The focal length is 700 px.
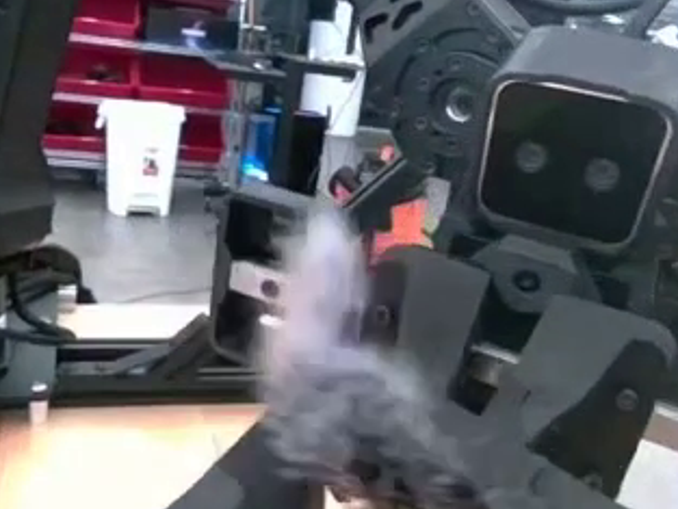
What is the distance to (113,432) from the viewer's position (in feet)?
1.483

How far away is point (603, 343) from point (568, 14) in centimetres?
15.3

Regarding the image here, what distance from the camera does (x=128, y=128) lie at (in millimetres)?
3465

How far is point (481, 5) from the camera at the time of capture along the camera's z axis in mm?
256

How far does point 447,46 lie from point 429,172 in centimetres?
4.5

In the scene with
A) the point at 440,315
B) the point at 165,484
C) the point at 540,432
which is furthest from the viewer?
the point at 165,484

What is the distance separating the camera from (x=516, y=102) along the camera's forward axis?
18.2cm

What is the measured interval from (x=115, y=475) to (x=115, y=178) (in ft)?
10.824

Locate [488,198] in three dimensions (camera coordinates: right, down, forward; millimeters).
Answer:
(40, -15, 194)

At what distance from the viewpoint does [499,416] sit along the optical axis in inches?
5.89

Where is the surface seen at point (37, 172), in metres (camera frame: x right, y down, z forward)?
(-0.189, -0.051, 0.431)

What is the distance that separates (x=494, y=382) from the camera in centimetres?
17.6

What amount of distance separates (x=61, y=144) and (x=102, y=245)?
952mm

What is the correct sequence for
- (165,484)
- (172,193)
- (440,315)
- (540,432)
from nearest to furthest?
(540,432) → (440,315) → (165,484) → (172,193)

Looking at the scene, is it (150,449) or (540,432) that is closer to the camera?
(540,432)

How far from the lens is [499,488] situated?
0.069m

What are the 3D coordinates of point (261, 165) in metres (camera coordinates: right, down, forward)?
(-0.434, -0.484, 3.872)

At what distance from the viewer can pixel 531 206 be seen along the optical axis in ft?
0.626

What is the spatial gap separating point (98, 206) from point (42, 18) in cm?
341.0

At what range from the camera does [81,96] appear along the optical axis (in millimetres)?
3701

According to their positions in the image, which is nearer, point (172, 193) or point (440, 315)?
point (440, 315)

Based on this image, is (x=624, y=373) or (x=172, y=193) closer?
(x=624, y=373)

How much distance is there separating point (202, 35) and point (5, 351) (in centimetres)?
356.4
